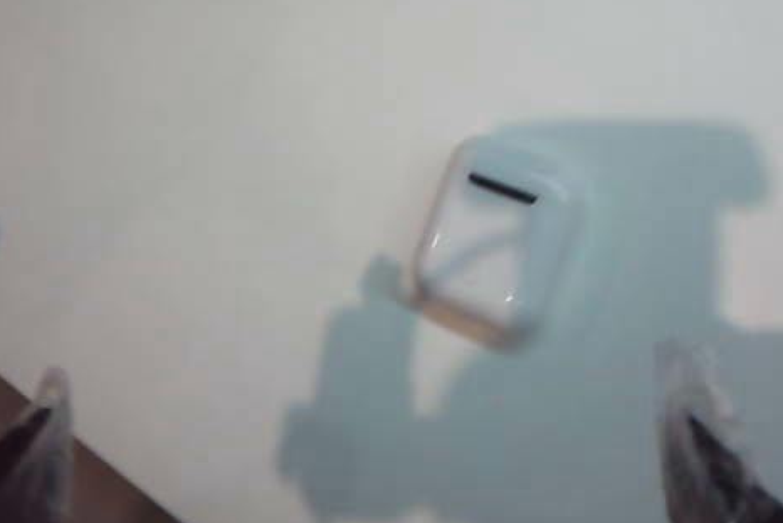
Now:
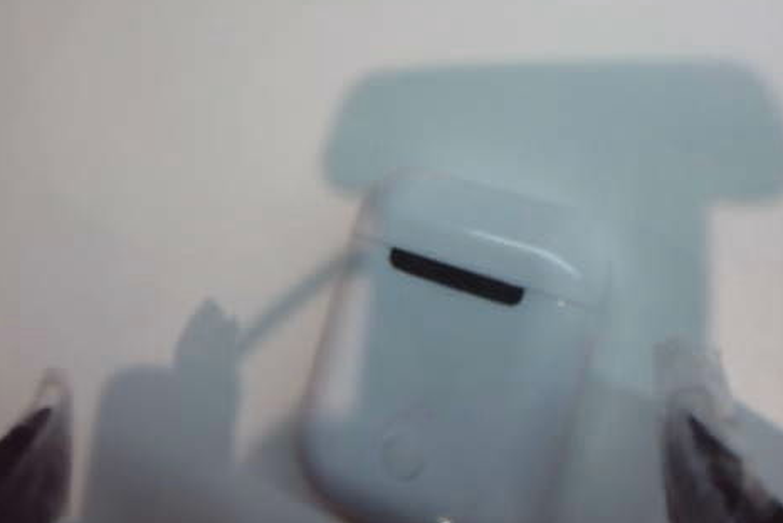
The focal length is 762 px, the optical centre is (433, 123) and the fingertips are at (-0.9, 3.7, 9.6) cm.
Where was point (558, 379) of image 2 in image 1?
[553, 241]
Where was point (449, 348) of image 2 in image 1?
[496, 223]
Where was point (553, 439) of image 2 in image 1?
[548, 272]
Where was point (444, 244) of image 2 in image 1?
[496, 172]
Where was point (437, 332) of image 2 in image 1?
[490, 215]
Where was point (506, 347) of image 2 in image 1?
[526, 223]
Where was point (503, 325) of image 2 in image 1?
[525, 212]
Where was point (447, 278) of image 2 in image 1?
[498, 188]
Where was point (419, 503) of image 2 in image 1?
[475, 296]
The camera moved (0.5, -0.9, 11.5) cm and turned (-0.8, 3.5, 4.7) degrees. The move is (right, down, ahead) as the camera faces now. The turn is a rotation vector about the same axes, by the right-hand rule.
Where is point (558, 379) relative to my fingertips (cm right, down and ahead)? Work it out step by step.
Same point in image 1: (553, 241)
Lens distortion: small
Corrected for the turn = (553, 241) rotated by (0.8, -3.5, -4.7) degrees = (514, 221)
Shift in y = 221 − 379 = -158 px
Pixels from centre = 221 − 123 = 98 px
Depth = (focal length × move down − pixels from centre × move ahead) ÷ shift = (762 × (-0.9) − 98 × 11.5) ÷ (-158) = (-685.8 − 1127) ÷ (-158) = -1812.8 ÷ (-158) = 11.5 cm
Right of the camera = (x − centre x) × depth ÷ focal length = (558 − 433) × 11.5 ÷ 762 = 1.9 cm
Down from the camera = (y − centre y) × depth ÷ focal length = (379 − 123) × 11.5 ÷ 762 = 3.9 cm
From the fingertips = (right, down, depth) − fingertips = (1.9, 3.9, 11.5) − (-0.9, 3.7, 9.6) = (2.8, 0.2, 1.9) cm
Is that point where the fingertips would close? no
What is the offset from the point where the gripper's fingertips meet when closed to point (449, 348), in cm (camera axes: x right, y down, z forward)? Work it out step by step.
Same point in image 1: (496, 223)
Lens distortion: small
Corrected for the turn = (496, 223) rotated by (0.8, -3.5, -4.7) degrees = (457, 208)
Shift in y = 208 − 348 = -140 px
Pixels from centre = 208 − 123 = 85 px
Depth = (focal length × move down − pixels from centre × move ahead) ÷ shift = (762 × (-0.9) − 85 × 11.5) ÷ (-140) = (-685.8 − 977.5) ÷ (-140) = -1663.3 ÷ (-140) = 11.9 cm
Right of the camera = (x − centre x) × depth ÷ focal length = (449 − 433) × 11.9 ÷ 762 = 0.2 cm
Down from the camera = (y − centre y) × depth ÷ focal length = (348 − 123) × 11.9 ÷ 762 = 3.5 cm
From the fingertips = (right, down, depth) − fingertips = (0.2, 3.5, 11.9) − (-0.9, 3.7, 9.6) = (1.1, -0.2, 2.3) cm
Is that point where the fingertips would close? no
